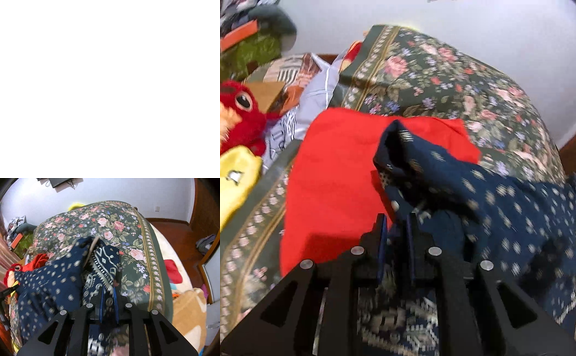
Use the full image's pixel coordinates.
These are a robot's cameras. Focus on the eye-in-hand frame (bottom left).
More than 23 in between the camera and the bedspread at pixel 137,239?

no

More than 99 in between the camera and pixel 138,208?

no

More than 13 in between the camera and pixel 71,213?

yes

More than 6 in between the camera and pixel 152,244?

yes

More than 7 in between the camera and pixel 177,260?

yes

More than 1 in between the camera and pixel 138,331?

yes

